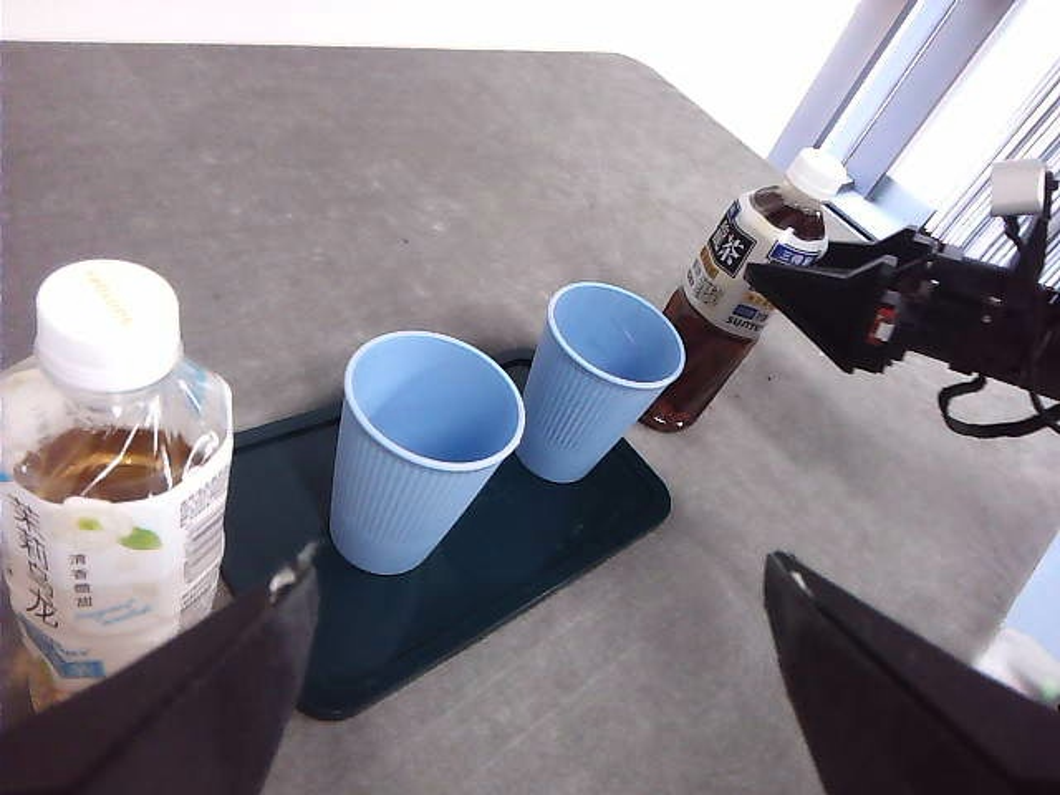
Q1. gripper aperture needed for the cup at (x=433, y=409)?
[A] 179 mm
[B] 73 mm
[C] 280 mm
[D] 115 mm
A1. [B]

Q2. How long does the cup at (x=433, y=409) measure from end to end?
[A] 121 mm
[B] 215 mm
[C] 68 mm
[D] 38 mm
A2. [A]

Q3. what is distance of the cup at (x=433, y=409) to the camera
[A] 588 mm
[B] 386 mm
A3. [B]

Q4. What's the camera's distance to the bottle at (x=774, y=222)?
[A] 715 mm
[B] 1925 mm
[C] 436 mm
[D] 1174 mm
A4. [C]

